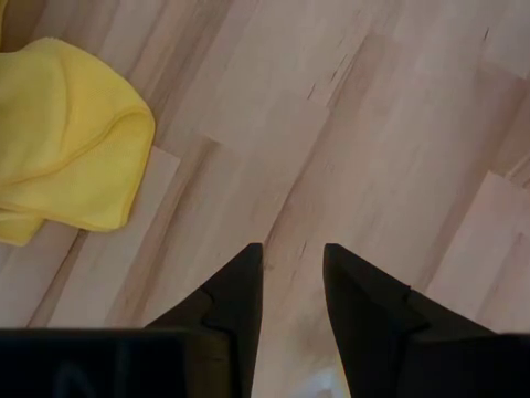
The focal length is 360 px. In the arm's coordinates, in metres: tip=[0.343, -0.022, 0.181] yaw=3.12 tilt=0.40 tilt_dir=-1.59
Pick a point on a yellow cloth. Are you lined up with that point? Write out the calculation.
Yellow cloth: pixel (21, 144)
Going straight down, the gripper lands at: (280, 238)
Error right in the image ≈ -0.201 m
Error up in the image ≈ 0.075 m
Image right, in the arm's axes = (cos(yaw), sin(yaw)) = (cos(3.12), sin(3.12)) = (-1.000, 0.022)
Image up, in the arm's axes = (-sin(yaw), cos(yaw)) = (-0.022, -1.000)
Move = error right × image right + error up × image up = -0.201 × (-1.000, 0.022) + 0.075 × (-0.022, -1.000) = (0.199, -0.079) m
Goal = tip + move = (0.343, -0.022) + (0.199, -0.079) = (0.542, -0.101) m
Distance to move = √(0.199² + (-0.079)²) = 0.214 m
Lined up (within 0.02 m)? 0.214 ≥ 0.02, so no
